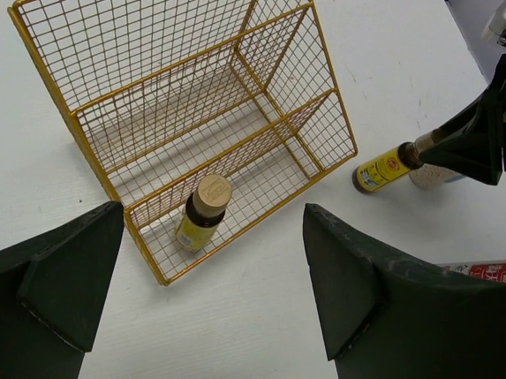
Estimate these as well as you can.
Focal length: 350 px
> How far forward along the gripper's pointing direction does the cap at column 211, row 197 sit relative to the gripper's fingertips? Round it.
That'd be 3 in.
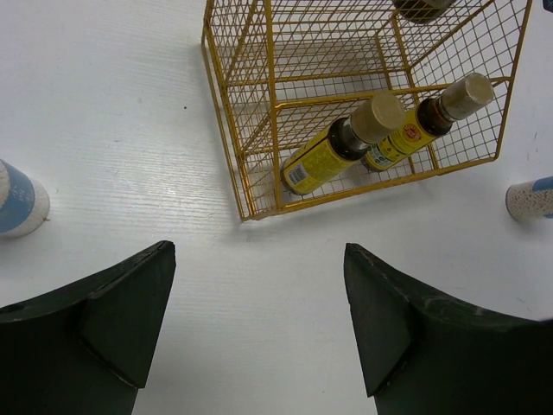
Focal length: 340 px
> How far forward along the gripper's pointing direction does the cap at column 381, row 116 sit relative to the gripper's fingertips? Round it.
That'd be 4 in.
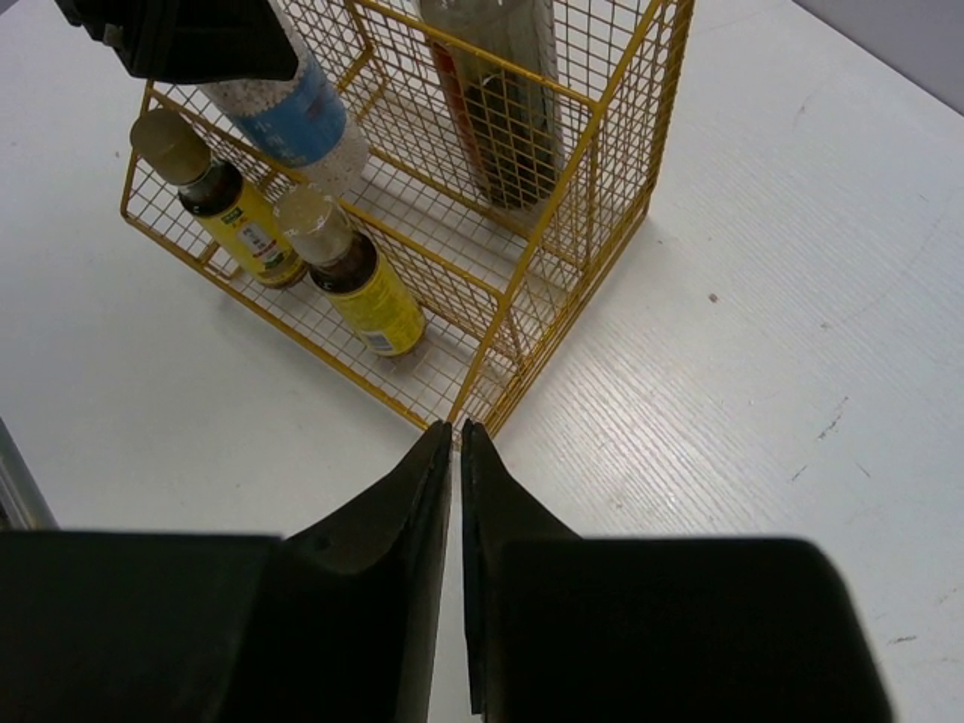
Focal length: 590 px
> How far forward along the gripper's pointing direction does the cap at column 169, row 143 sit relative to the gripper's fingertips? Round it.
That'd be 7 in.
